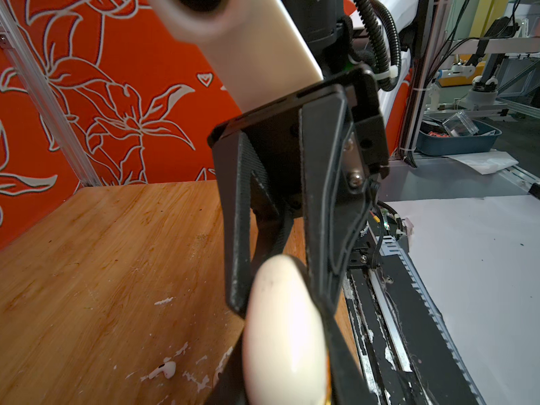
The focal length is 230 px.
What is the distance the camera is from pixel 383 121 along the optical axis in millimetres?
119

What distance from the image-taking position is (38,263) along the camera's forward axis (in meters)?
0.498

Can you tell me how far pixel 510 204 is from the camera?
18.58 inches

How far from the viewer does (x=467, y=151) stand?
658 mm

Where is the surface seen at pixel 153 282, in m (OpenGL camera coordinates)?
(-0.203, -0.131, -0.425)

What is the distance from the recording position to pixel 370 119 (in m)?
0.120

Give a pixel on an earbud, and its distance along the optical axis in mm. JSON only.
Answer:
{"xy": [170, 369], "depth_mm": 309}

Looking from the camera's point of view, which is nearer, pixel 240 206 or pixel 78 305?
pixel 240 206

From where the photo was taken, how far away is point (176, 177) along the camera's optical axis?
0.793 meters

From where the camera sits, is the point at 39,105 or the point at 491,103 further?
the point at 491,103

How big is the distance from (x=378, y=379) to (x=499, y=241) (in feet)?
1.165

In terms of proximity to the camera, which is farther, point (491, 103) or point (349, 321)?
point (491, 103)

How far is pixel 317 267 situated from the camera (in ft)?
0.237

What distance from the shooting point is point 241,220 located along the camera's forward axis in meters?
0.095

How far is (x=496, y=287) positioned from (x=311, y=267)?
44.4cm

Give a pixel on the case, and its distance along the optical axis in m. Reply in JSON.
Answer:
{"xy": [285, 350], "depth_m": 0.056}

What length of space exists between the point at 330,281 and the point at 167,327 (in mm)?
359

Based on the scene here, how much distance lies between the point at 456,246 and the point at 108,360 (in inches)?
22.97

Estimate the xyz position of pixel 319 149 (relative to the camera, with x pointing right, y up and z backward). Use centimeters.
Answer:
(2.0, 2.0, -8.9)
